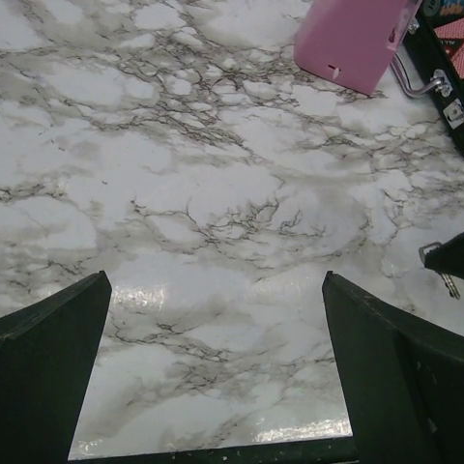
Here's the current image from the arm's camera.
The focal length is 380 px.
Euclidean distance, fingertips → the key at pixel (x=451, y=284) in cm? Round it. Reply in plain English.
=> That's about 36 centimetres.
